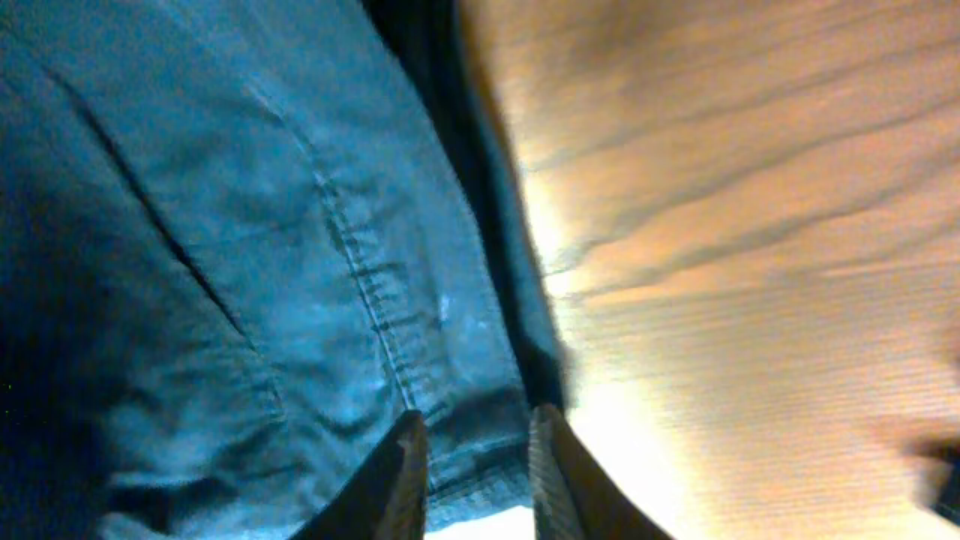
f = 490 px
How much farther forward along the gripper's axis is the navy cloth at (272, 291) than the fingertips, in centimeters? 8.2 centimeters
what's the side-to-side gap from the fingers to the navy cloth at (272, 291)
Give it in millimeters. 73 millimeters left
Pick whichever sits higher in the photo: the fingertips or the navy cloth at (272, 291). the navy cloth at (272, 291)
